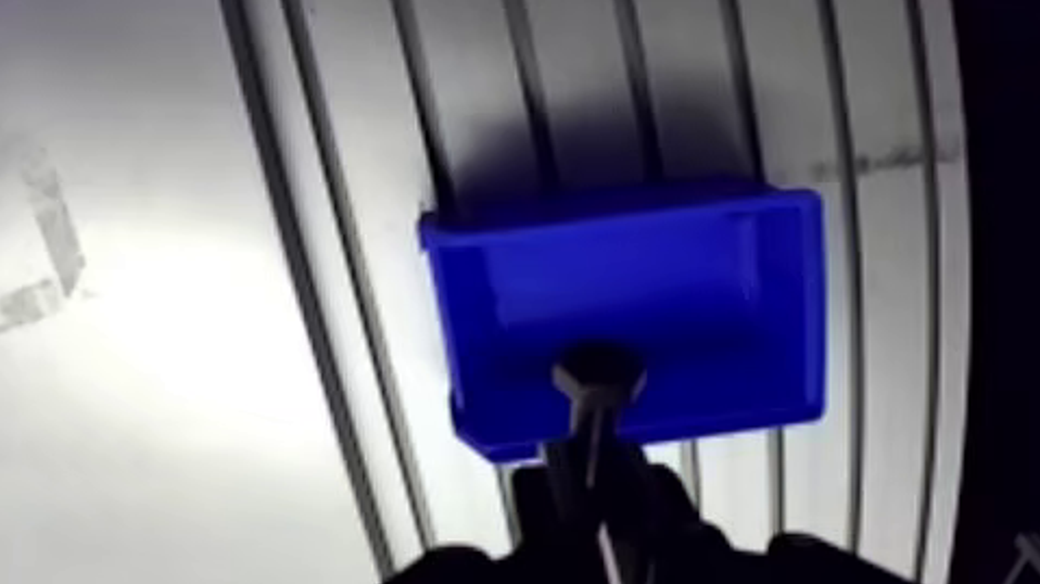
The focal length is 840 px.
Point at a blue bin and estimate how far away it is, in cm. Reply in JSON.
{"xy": [667, 270], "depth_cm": 39.3}
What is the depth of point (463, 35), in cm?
35.7
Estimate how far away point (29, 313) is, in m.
0.41
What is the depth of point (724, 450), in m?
0.43
